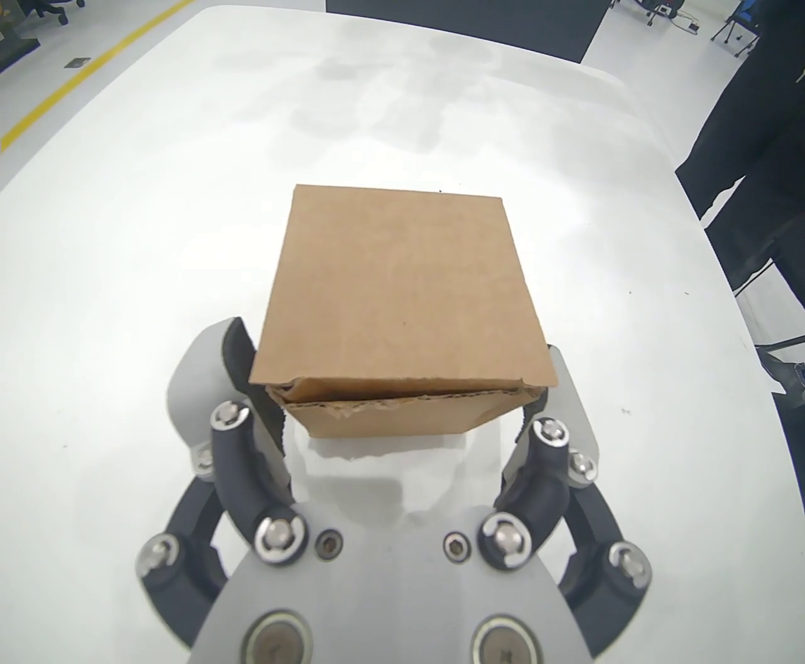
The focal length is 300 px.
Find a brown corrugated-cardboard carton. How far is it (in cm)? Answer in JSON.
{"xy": [400, 319], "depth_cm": 8.6}
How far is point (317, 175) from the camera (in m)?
0.24
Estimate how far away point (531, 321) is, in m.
0.09
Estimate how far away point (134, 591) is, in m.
0.12
